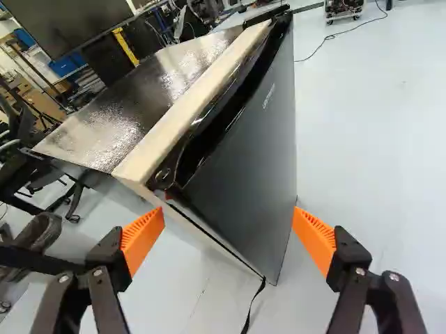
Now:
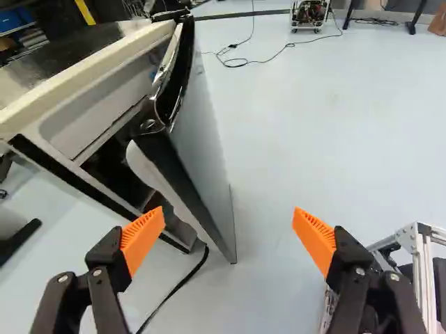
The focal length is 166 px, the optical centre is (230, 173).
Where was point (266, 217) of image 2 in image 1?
[355, 234]
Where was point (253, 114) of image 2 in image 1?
[306, 116]
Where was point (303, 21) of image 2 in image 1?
[339, 11]
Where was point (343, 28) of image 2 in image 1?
[387, 8]
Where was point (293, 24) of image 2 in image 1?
[328, 15]
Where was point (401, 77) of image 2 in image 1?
out of view
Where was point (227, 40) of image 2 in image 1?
hidden
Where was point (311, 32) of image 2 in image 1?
[350, 20]
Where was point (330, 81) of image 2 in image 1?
[391, 66]
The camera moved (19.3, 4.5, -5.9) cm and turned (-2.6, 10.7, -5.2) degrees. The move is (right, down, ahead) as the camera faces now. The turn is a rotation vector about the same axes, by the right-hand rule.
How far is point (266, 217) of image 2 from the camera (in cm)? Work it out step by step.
In image 1: (355, 234)
Lens distortion: small
With the camera's turn undone = (355, 234) rotated by (2.6, -10.7, 5.2) degrees = (306, 228)
Disparity in x = 306 - 266 = 40 px
Pixels from centre = 306 - 230 = 76 px
Depth = (focal length * move right - pixels from centre * move ahead) / disparity = (166 * 19.3 - 76 * (-5.9)) / 40 = (3203.8 - (-448.4)) / 40 = 3652.2 / 40 = 91.3 cm
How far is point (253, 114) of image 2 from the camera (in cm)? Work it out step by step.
In image 1: (306, 116)
Lens distortion: small
With the camera's turn undone = (306, 116) rotated by (2.6, -10.7, 5.2) degrees = (277, 117)
Disparity in x = 277 - 253 = 24 px
Pixels from centre = 277 - 230 = 47 px
Depth = (focal length * move right - pixels from centre * move ahead) / disparity = (166 * 19.3 - 47 * (-5.9)) / 24 = (3203.8 - (-277.3)) / 24 = 3481.1 / 24 = 145.0 cm
